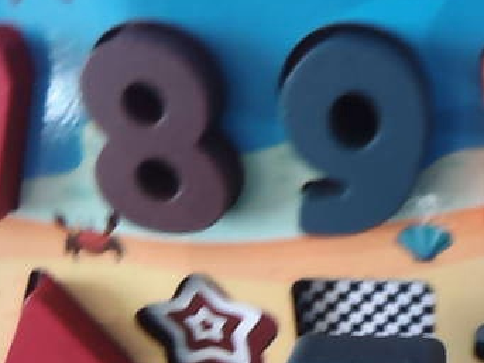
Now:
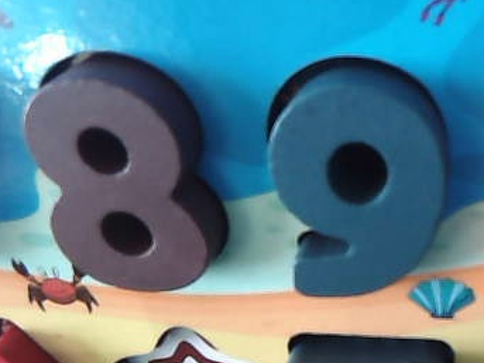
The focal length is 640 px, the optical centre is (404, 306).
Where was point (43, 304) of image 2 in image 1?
[77, 254]
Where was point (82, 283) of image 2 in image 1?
[113, 234]
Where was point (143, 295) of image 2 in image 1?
[165, 244]
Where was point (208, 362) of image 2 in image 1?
[219, 312]
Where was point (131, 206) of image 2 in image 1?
[164, 154]
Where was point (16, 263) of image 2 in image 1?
[57, 215]
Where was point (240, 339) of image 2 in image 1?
[249, 286]
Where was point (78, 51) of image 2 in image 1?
[126, 19]
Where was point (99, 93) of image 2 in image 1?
[144, 53]
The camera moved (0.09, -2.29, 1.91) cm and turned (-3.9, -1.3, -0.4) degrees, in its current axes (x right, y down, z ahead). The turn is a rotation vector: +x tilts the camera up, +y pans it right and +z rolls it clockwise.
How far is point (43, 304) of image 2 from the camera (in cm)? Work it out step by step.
Match in image 1: (77, 254)
Lens distortion: small
With the camera's turn undone = (77, 254) rotated by (3.9, 1.3, 0.4) degrees = (93, 208)
Shift in y = 208 - 304 = -96 px
Pixels from centre = 208 - 306 = -98 px
Depth = (focal length * move down - pixels from centre * move ahead) / shift = (640 * (-2.29) - (-98) * 1.91) / (-96) = (-1465.6 - (-187.18)) / (-96) = -1278.42 / (-96) = 13.3 cm
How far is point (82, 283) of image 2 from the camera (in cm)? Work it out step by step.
Match in image 1: (113, 234)
Lens distortion: small
With the camera's turn undone = (113, 234) rotated by (3.9, 1.3, 0.4) degrees = (128, 188)
Shift in y = 188 - 283 = -95 px
Pixels from centre = 188 - 306 = -118 px
Depth = (focal length * move down - pixels from centre * move ahead) / shift = (640 * (-2.29) - (-118) * 1.91) / (-95) = (-1465.6 - (-225.38)) / (-95) = -1240.22 / (-95) = 13.1 cm
